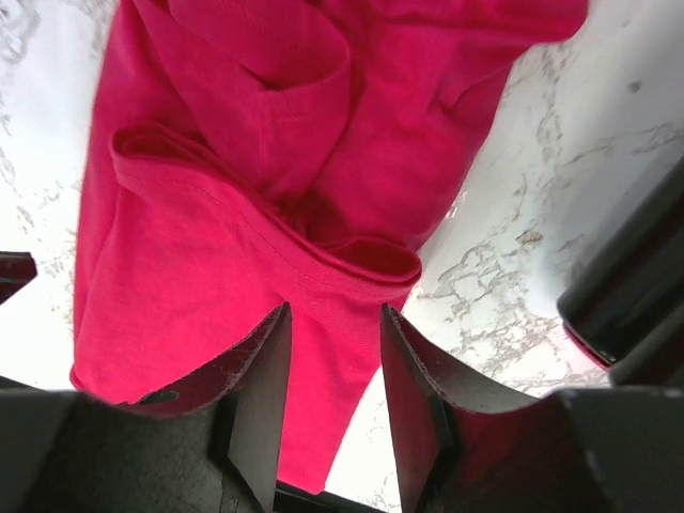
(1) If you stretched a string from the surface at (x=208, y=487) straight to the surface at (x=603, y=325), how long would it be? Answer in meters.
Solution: Approximately 0.180 m.
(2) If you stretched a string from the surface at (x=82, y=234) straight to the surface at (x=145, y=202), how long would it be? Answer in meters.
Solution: Approximately 0.055 m.
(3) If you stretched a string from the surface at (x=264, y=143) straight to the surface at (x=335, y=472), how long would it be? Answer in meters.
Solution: Approximately 0.238 m.
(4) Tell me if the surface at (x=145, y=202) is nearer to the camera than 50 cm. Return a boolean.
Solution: True
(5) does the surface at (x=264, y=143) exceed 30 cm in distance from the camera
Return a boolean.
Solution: False
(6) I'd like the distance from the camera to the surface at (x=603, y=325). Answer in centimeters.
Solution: Somewhere near 18.1 cm.
